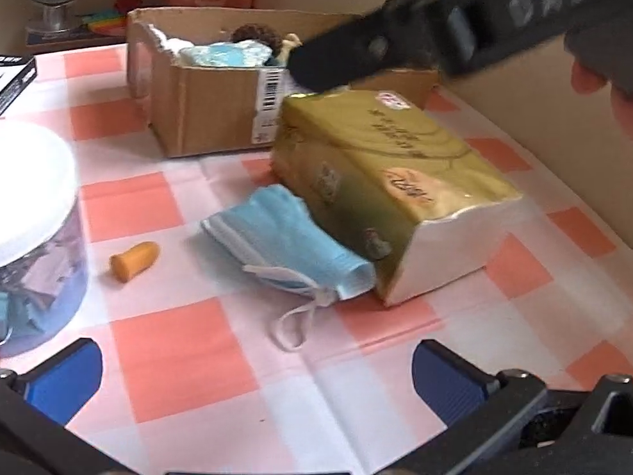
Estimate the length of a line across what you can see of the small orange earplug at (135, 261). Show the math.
Actual size ≈ 2.9 cm
Edges: (109, 273), (160, 251)
Size in the image = √((160 - 109)² + (273 - 251)²) = 56 px
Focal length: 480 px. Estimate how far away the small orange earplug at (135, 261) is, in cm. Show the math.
Depth = focal length × actual size / size in the image = 480 × 2.9 / 56 = 24.9 cm
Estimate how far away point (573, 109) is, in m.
0.370
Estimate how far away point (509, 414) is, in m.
0.072
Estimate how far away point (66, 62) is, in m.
0.424
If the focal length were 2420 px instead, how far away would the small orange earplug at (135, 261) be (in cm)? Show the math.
Depth = focal length × actual size / size in the image = 2420 × 2.9 / 56 = 125.3 cm
